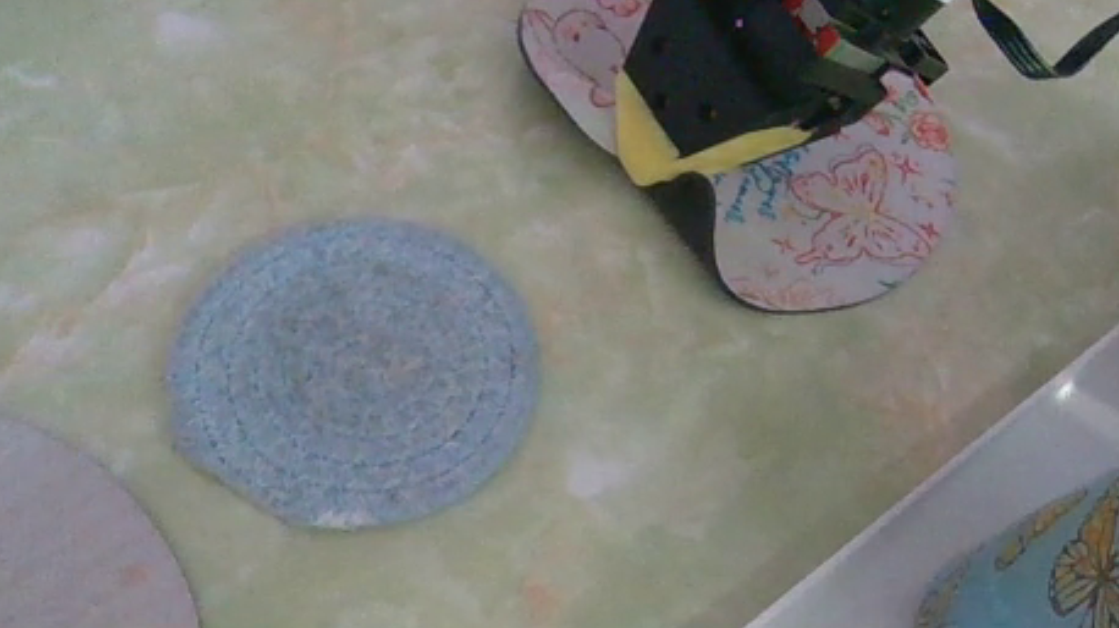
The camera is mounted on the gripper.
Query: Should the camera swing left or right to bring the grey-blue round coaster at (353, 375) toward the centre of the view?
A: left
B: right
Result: A
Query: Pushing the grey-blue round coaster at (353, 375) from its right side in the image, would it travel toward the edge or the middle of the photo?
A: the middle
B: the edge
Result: B
